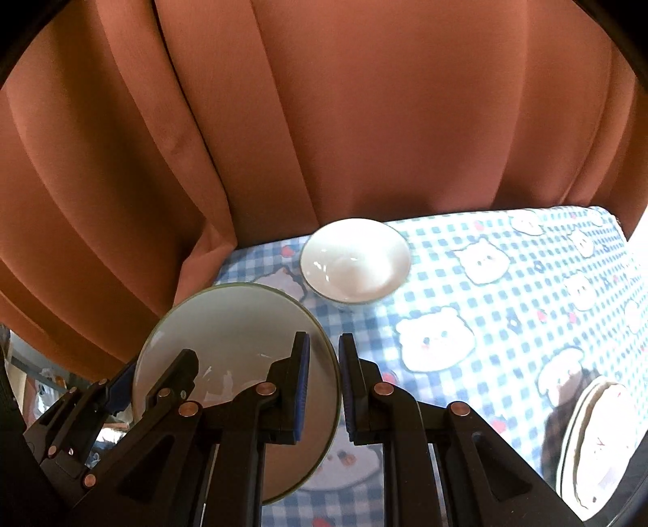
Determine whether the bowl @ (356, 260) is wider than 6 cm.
yes
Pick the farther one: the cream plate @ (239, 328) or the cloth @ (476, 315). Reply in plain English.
The farther one is the cloth.
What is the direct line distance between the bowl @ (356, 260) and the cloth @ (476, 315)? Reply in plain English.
Estimated: 18 cm.
